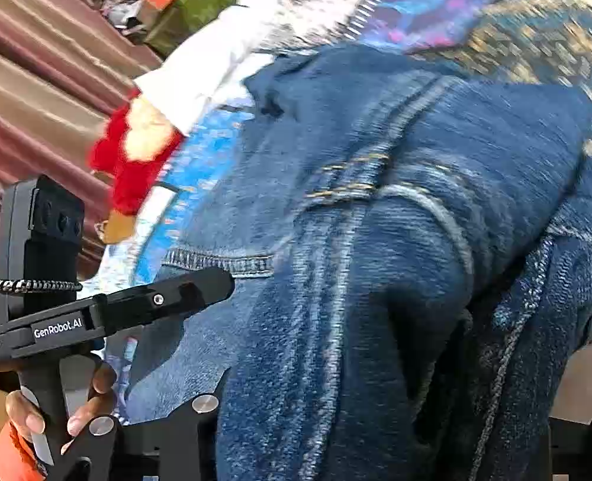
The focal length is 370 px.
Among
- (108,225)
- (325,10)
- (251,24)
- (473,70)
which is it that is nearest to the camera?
(473,70)

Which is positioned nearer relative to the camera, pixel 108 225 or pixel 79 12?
pixel 108 225

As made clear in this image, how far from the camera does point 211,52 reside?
56.6 cm

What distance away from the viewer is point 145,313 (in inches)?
6.23

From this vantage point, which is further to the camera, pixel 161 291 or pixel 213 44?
pixel 213 44

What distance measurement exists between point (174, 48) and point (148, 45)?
195 millimetres

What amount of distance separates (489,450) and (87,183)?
183.8cm

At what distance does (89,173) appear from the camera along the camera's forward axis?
5.044 feet

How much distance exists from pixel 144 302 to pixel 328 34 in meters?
0.369

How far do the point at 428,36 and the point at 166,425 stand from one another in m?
0.293

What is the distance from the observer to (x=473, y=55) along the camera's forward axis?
0.195 m

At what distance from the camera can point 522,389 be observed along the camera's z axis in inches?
2.23

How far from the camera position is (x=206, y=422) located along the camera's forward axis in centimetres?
7.4

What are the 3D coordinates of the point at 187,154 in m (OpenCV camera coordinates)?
(-0.139, -0.106, 0.438)

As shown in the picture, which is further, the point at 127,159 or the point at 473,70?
the point at 127,159

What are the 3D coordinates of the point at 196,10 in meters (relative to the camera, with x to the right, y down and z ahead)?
(-0.447, -0.933, 1.250)

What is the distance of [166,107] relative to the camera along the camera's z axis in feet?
1.846

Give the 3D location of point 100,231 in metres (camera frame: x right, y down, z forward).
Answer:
(-0.705, -0.030, 1.175)

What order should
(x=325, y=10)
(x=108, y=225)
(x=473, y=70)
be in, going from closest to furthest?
(x=473, y=70) < (x=325, y=10) < (x=108, y=225)

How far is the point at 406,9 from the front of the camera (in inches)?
12.90

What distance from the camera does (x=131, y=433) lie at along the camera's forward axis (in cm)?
7.2

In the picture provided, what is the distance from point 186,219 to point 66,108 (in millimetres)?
1568

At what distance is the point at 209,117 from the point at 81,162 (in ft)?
4.784
